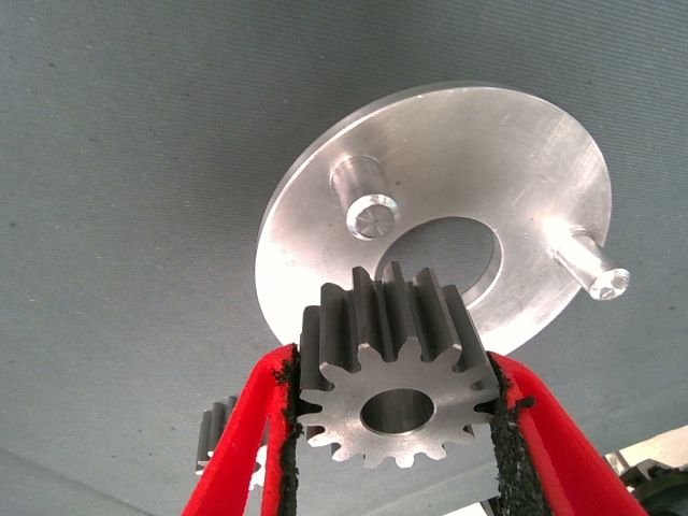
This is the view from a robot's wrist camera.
### From this vantage point, how far off is the point at x=488, y=114 (metres)?
The point at x=488, y=114 appears at a camera distance of 0.125 m.

### What is the distance between the camera and the point at x=13, y=159 (metres)?
In this image, the depth of the point at x=13, y=159 is roughly 0.115 m.

### How far back from the lens is the point at x=605, y=303 (metres)?
The depth of the point at x=605, y=303 is 0.198 m.

### What distance is the point at x=90, y=39 from the camera at (metres)?
From where the picture was taken, the point at x=90, y=39 is about 0.101 m away.

